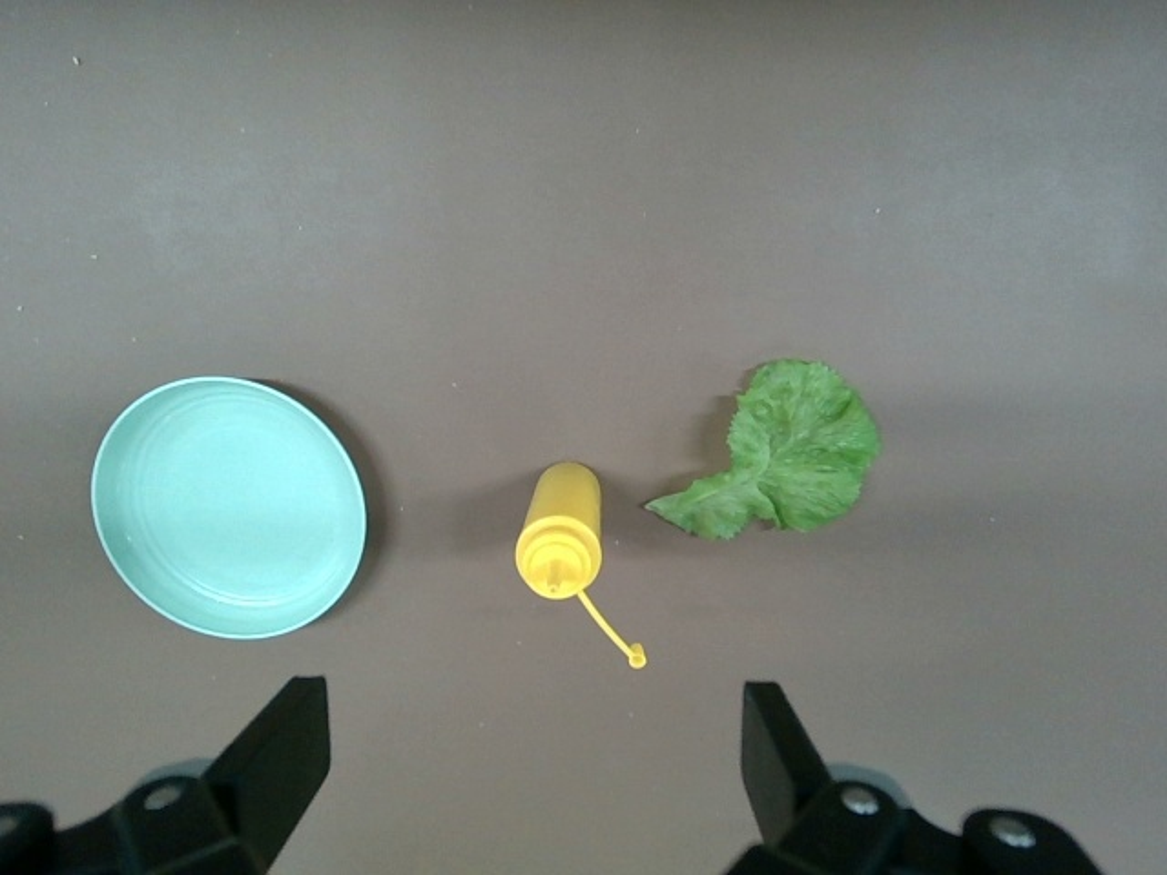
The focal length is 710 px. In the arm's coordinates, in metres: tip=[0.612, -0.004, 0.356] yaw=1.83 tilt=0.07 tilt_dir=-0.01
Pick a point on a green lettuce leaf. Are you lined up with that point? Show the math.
Green lettuce leaf: pixel (805, 436)
Spot straight below the gripper: (577, 431)
Gap right in the image ≈ 0.161 m
Gap up in the image ≈ -0.004 m
Image right, in the arm's axes = (cos(yaw), sin(yaw)) = (cos(1.83), sin(1.83)) = (-0.256, 0.967)
Image up, in the arm's axes = (-sin(yaw), cos(yaw)) = (-0.967, -0.256)
Move = gap right · image right + gap up · image up = 0.161 · (-0.256, 0.967) + (-0.004) · (-0.967, -0.256) = (-0.037, 0.157) m
New position = tip + move = (0.612, -0.004) + (-0.037, 0.157) = (0.575, 0.153) m
Distance to move = √((-0.037)² + 0.157²) = 0.161 m
Lined up (within 0.02 m)? 0.161 ≥ 0.02, so no
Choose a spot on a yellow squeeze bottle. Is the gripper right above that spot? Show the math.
Yellow squeeze bottle: pixel (557, 551)
Spot straight below the gripper: (577, 431)
Gap right in the image ≈ -0.008 m
Gap up in the image ≈ -0.038 m
Image right, in the arm's axes = (cos(yaw), sin(yaw)) = (cos(1.83), sin(1.83)) = (-0.256, 0.967)
Image up, in the arm's axes = (-sin(yaw), cos(yaw)) = (-0.967, -0.256)
Move = gap right · image right + gap up · image up = -0.008 · (-0.256, 0.967) + (-0.038) · (-0.967, -0.256) = (0.039, 0.002) m
New position = tip + move = (0.612, -0.004) + (0.039, 0.002) = (0.651, -0.002) m
Distance to move = √(0.039² + 0.002²) = 0.039 m
Lined up (within 0.02 m)? 0.039 ≥ 0.02, so no
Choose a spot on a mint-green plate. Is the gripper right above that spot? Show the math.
Mint-green plate: pixel (228, 500)
Spot straight below the gripper: (577, 431)
Gap right in the image ≈ -0.260 m
Gap up in the image ≈ -0.050 m
Image right, in the arm's axes = (cos(yaw), sin(yaw)) = (cos(1.83), sin(1.83)) = (-0.256, 0.967)
Image up, in the arm's axes = (-sin(yaw), cos(yaw)) = (-0.967, -0.256)
Move = gap right · image right + gap up · image up = -0.260 · (-0.256, 0.967) + (-0.050) · (-0.967, -0.256) = (0.115, -0.239) m
New position = tip + move = (0.612, -0.004) + (0.115, -0.239) = (0.727, -0.243) m
Distance to move = √(0.115² + (-0.239)²) = 0.265 m
Lined up (within 0.02 m)? 0.265 ≥ 0.02, so no
